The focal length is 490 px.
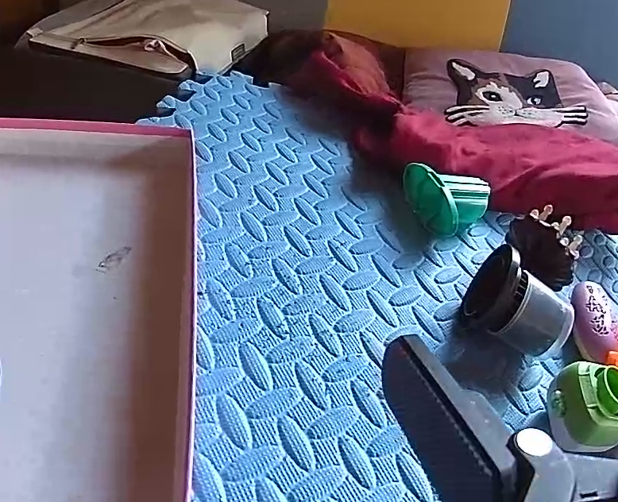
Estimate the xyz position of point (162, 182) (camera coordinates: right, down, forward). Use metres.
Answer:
(-0.104, -0.049, 0.333)

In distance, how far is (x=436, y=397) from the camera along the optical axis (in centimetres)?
9.4

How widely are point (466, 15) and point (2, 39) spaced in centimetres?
117.1

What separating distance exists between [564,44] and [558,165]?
26.21 inches

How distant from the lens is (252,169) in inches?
14.98

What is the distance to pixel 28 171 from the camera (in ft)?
1.007

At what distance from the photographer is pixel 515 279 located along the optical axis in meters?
0.273

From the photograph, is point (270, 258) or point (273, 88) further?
point (273, 88)

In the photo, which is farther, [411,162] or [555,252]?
[411,162]

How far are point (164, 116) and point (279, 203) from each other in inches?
6.14

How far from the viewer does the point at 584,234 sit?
0.442 meters

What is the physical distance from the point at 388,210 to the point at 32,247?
0.260 meters

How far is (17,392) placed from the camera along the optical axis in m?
0.193

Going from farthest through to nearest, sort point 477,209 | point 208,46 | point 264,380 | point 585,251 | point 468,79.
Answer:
point 468,79 > point 208,46 > point 585,251 > point 477,209 > point 264,380

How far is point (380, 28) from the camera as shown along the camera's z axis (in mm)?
931

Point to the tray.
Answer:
(183, 276)

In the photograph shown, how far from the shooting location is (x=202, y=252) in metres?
0.297

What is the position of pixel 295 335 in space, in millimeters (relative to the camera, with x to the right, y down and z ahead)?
(-6, 47, 270)
